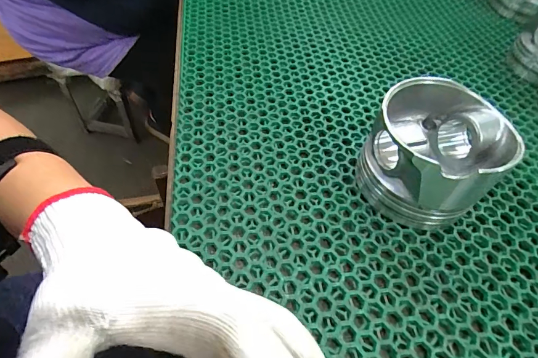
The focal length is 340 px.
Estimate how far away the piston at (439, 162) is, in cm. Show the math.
Edges: (372, 206), (482, 97)
Real size: about 11.7 cm
Size in pixels = sqrt((482 - 372)^2 + (206 - 97)^2) = 155 px
Depth = focal length * real size / size in pixels = 340 * 11.7 / 155 = 25.7 cm
